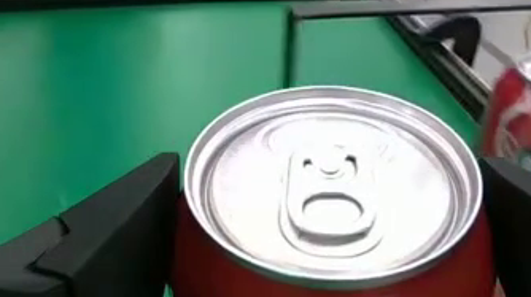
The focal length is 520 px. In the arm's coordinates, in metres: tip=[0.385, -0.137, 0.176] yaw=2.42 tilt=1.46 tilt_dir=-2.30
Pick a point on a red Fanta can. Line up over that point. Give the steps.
Red Fanta can: pixel (323, 197)
Where the gripper would land: (332, 177)
Offset right in the picture ≈ -0.004 m
Offset up in the picture ≈ -0.018 m
Picture right, in the arm's axes = (cos(yaw), sin(yaw)) = (cos(2.42), sin(2.42)) = (-0.751, 0.661)
Picture up, in the arm's axes = (-sin(yaw), cos(yaw)) = (-0.661, -0.751)
Move = offset right × picture right + offset up × picture up = -0.004 × (-0.751, 0.661) + (-0.018) × (-0.661, -0.751) = (0.015, 0.011) m
Goal = tip + move = (0.385, -0.137) + (0.015, 0.011) = (0.400, -0.126) m
Distance to move = √(0.015² + 0.011²) = 0.019 m
Already lined up (within 0.02 m)? 0.019 < 0.02, so yes
